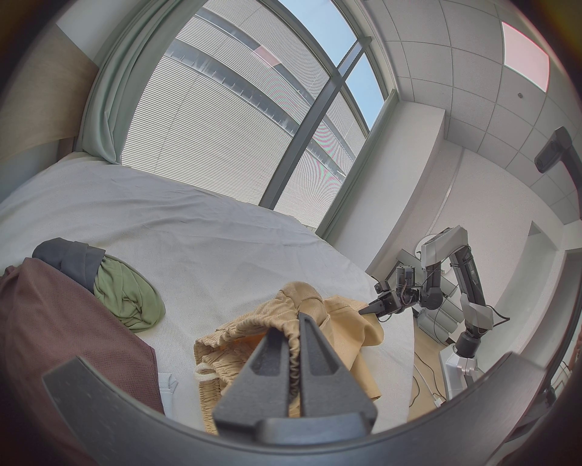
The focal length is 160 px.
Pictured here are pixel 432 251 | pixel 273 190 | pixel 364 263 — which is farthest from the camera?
pixel 364 263

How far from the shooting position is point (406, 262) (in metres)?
1.877

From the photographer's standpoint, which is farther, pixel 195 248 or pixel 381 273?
pixel 381 273

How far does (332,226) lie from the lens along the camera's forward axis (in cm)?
219.8

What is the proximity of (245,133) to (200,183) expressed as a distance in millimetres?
537

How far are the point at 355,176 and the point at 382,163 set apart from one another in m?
0.462

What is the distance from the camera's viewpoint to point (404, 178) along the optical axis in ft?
5.690

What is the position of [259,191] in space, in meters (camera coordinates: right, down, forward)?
(-0.307, -0.414, 1.528)

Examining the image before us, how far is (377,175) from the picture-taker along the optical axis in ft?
6.388

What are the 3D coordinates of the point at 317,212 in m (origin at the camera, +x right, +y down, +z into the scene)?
(0.369, -0.282, 2.111)

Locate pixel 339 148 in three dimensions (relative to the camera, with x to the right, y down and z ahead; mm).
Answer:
(613, -1057, 1776)

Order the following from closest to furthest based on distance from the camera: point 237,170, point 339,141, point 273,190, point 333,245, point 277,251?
point 277,251, point 237,170, point 273,190, point 339,141, point 333,245

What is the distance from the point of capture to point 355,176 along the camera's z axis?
6.622ft

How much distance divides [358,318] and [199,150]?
1299mm

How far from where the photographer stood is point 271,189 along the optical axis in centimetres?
153.8

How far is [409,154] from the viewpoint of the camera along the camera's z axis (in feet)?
5.557

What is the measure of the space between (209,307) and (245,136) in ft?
4.203

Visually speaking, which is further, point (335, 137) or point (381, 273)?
point (381, 273)

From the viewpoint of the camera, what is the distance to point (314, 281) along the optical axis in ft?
2.000

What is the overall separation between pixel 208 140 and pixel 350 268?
137.3 centimetres

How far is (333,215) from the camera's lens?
213.2 centimetres

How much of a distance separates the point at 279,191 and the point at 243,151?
0.504m

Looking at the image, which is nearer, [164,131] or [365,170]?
[164,131]
